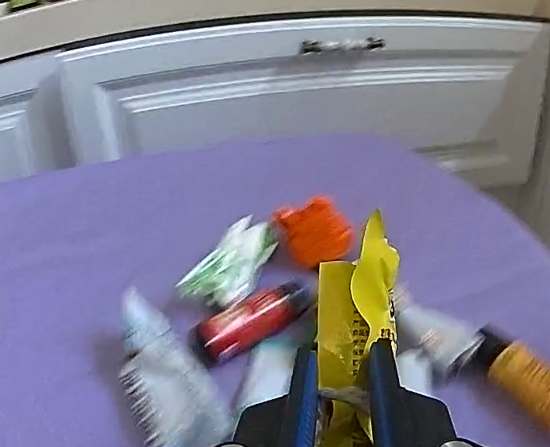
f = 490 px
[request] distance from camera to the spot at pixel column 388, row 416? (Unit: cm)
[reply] I'd estimate 8.8 cm.
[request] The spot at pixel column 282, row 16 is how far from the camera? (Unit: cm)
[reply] About 65.9 cm from the camera.
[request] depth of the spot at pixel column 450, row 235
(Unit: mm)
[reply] I'd say 344 mm.
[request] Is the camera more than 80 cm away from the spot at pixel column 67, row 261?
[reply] No
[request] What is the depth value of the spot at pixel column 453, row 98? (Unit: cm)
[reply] It's roughly 73.7 cm from the lens.
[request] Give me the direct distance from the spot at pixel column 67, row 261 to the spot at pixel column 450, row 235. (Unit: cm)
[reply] 28.9 cm
